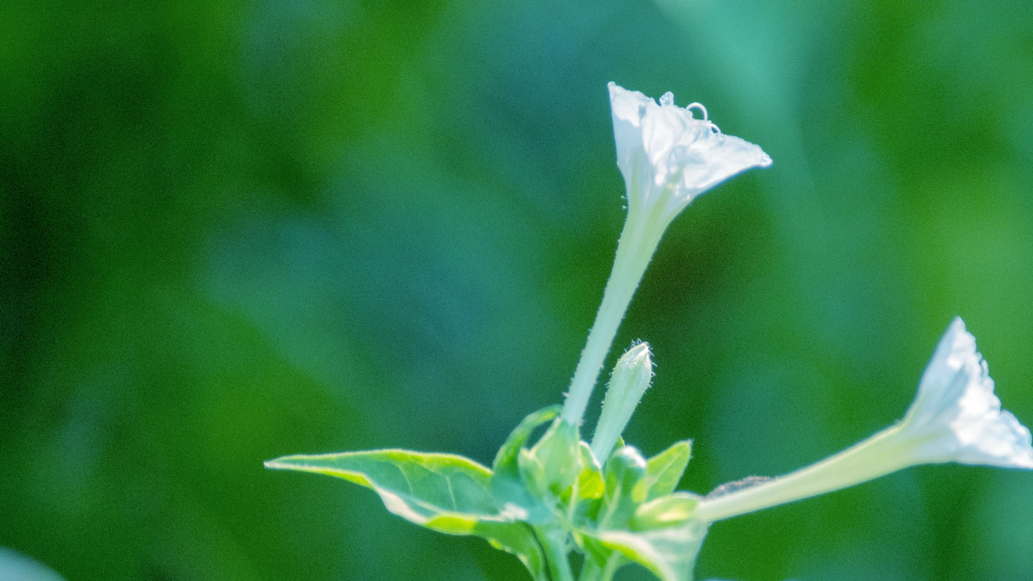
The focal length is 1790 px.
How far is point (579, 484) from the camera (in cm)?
21.3
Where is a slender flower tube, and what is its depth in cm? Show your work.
Position in the image: (654, 201)
Opposite edges: (570, 422), (693, 103)
Apparent size = √((693 − 570)² + (422 − 103)²) = 342 px
Physical size ≈ 4.3 cm
Depth = focal length × physical size / apparent size = 1790 × 4.3 / 342 = 22.5 cm
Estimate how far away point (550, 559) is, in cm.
21.3
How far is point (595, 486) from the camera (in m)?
0.213
